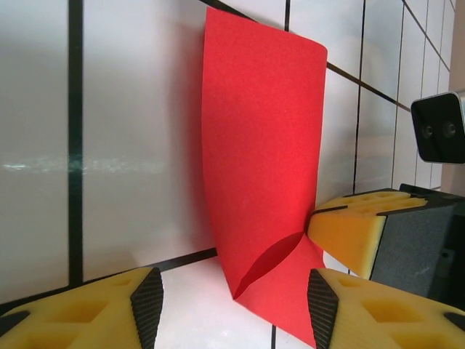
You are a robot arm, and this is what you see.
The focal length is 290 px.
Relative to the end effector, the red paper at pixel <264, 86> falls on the right.
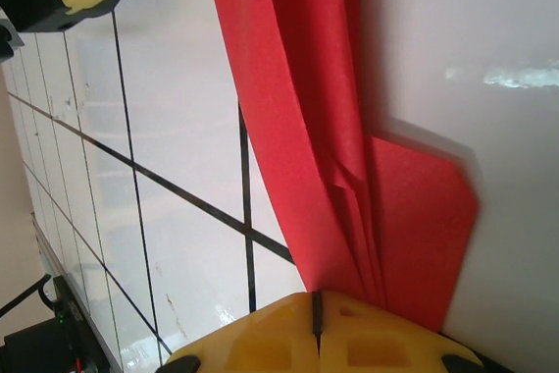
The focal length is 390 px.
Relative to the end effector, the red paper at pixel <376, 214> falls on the right.
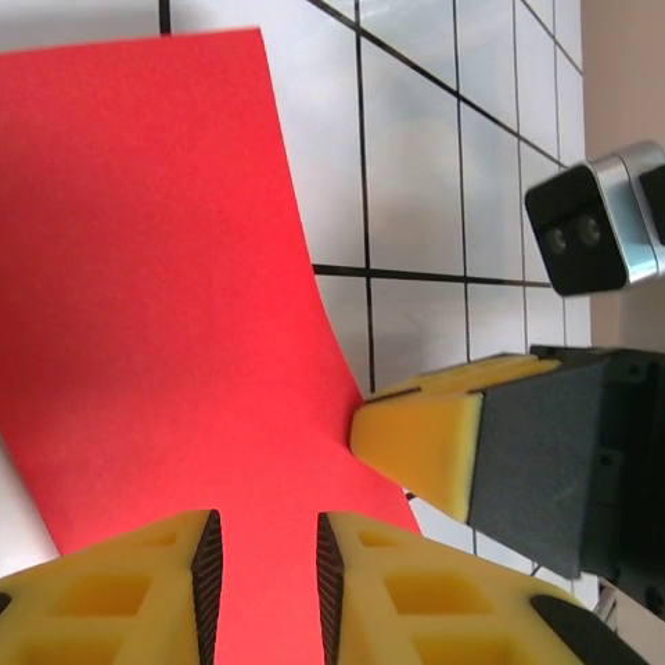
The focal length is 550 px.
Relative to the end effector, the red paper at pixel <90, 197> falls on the left.
